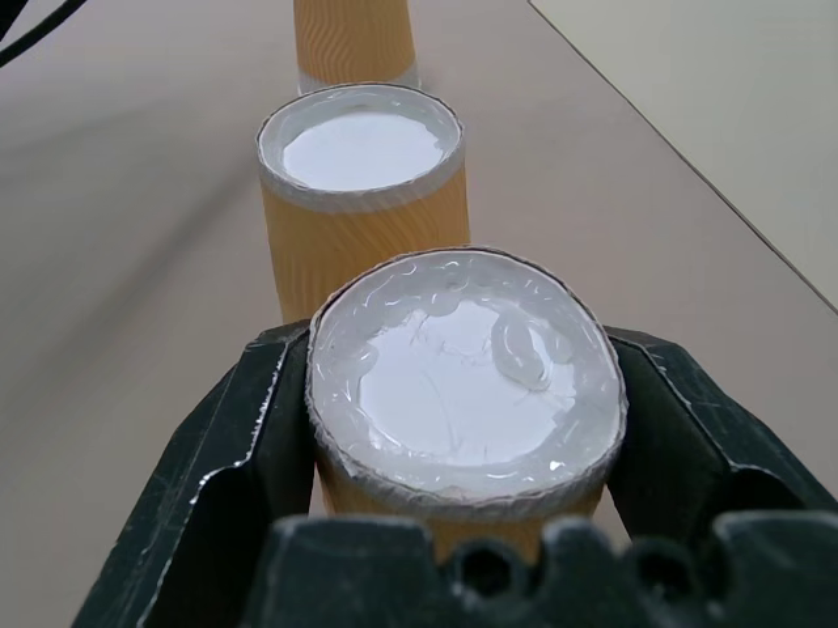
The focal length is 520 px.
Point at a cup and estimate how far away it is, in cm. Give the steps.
Location: (466, 402)
Edge pixels: (306, 401), (626, 406)
Apparent span = sqrt((626 - 306)^2 + (406 - 401)^2) = 320 px
Physical span: about 4.6 cm
Distance from the camera = focal length * physical span / apparent span = 520 * 4.6 / 320 = 7.5 cm
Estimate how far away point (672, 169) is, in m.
0.262
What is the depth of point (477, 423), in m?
0.073
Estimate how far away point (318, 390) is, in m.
0.077
